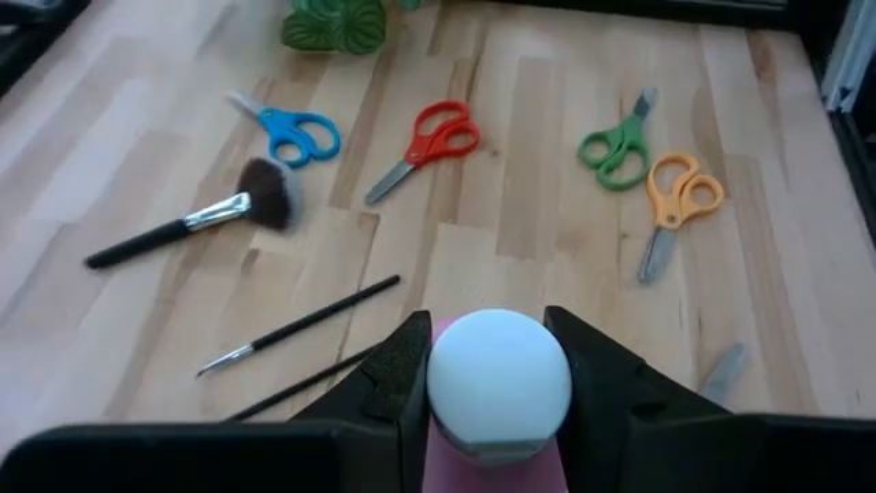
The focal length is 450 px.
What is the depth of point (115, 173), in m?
0.353
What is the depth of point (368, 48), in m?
0.413
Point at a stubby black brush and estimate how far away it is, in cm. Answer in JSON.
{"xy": [266, 200], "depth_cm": 32.7}
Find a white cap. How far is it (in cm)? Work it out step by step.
Pixel: (497, 370)
Endpoints: (498, 310), (498, 462)
Span in the image = 462 - 310 = 152 px
Real span ≈ 2.7 cm
Distance = focal length · real span / span in the image = 450 · 2.7 / 152 = 8.0 cm
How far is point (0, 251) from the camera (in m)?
0.318
